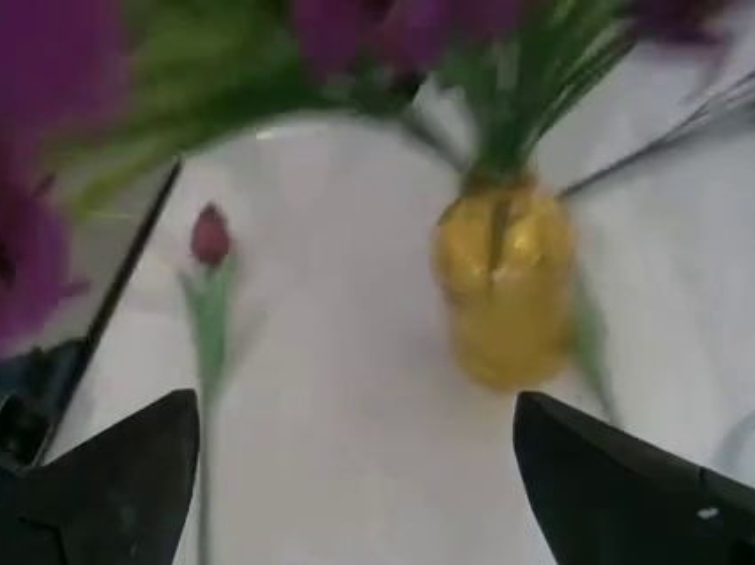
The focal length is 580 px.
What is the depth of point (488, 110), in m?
0.213
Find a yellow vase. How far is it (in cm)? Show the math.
Position in the image: (501, 239)
Edge pixels: (445, 297), (570, 274)
Span in pixels = sqrt((570 - 445)^2 + (297 - 274)^2) = 127 px
Actual span: about 5.8 cm
Depth = focal length * actual span / span in pixels = 580 * 5.8 / 127 = 26.5 cm
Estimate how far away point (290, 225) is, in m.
0.463
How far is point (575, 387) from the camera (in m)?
0.308
